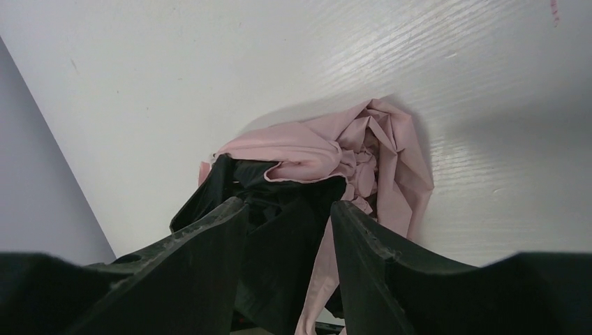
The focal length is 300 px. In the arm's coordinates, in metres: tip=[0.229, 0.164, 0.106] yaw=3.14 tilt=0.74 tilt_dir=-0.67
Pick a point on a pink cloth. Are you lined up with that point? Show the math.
Pink cloth: pixel (356, 143)
Spot straight below the gripper: (335, 168)
Gap right in the image ~ 0.003 m
Gap up in the image ~ 0.012 m
Image right, in the arm's axes = (cos(yaw), sin(yaw)) = (cos(3.14), sin(3.14)) = (-1.000, 0.002)
Image up, in the arm's axes = (-sin(yaw), cos(yaw)) = (-0.002, -1.000)
Move = gap right * image right + gap up * image up = 0.003 * (-1.000, 0.002) + 0.012 * (-0.002, -1.000) = (-0.003, -0.012) m
Target = tip + move = (0.229, 0.164) + (-0.003, -0.012) = (0.226, 0.152) m
Length of the move = sqrt((-0.003)**2 + (-0.012)**2) = 0.012 m
Lined up (within 0.02 m)? 0.012 < 0.02, so yes
